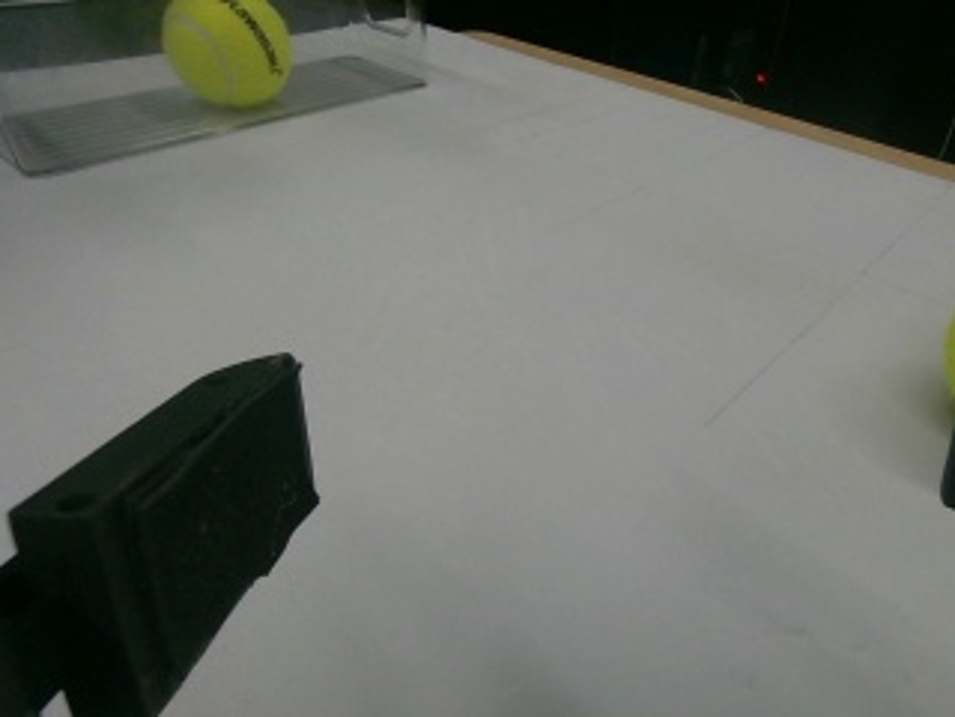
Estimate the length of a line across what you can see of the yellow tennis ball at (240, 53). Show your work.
True size ≈ 6.3 cm
Endpoints: (168, 53), (290, 53)
Apparent size = 290 - 168 = 122 px
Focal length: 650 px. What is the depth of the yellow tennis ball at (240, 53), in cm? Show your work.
Depth = focal length * true size / apparent size = 650 * 6.3 / 122 = 33.6 cm
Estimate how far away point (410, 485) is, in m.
0.176
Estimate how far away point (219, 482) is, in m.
0.067
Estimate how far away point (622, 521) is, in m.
0.171
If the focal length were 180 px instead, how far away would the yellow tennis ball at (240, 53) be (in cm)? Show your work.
Depth = focal length * true size / apparent size = 180 * 6.3 / 122 = 9.3 cm
